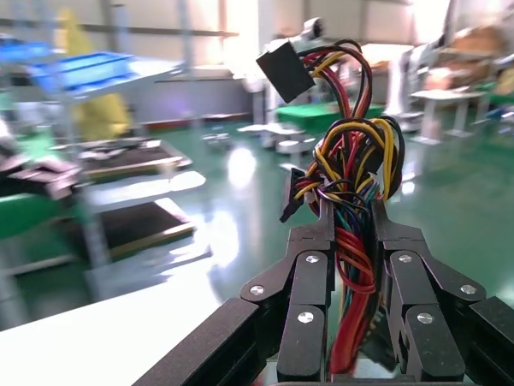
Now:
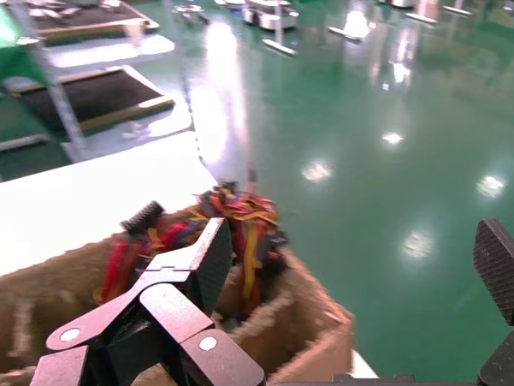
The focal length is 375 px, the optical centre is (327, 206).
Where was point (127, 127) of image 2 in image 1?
[150, 254]
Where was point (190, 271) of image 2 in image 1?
on the gripper
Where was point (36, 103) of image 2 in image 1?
[70, 231]
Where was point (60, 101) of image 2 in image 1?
[93, 235]
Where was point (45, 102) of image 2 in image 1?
[78, 230]
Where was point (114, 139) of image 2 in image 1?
[137, 267]
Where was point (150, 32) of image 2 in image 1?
[182, 168]
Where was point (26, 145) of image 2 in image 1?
[51, 265]
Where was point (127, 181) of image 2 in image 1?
[147, 319]
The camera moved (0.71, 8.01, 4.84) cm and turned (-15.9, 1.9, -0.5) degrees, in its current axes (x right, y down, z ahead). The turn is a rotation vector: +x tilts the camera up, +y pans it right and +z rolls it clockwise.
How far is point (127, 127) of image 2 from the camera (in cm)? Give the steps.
In image 1: (150, 254)
Lens distortion: small
Corrected for the turn = (150, 254) rotated by (15.9, -1.9, 0.5) degrees = (134, 148)
Parallax in y = 148 - 127 = 21 px
Pixels from centre = 148 - 206 = -58 px
Depth = (focal length * move down - pixels from centre * move ahead) / parallax = (375 * 8.01 - (-58) * 4.84) / 21 = (3003.75 - (-280.72)) / 21 = 3284.47 / 21 = 156.4 cm
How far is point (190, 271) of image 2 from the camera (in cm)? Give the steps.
In image 1: it moves with the camera, so can't triangulate
Depth ≈ 11.2 cm
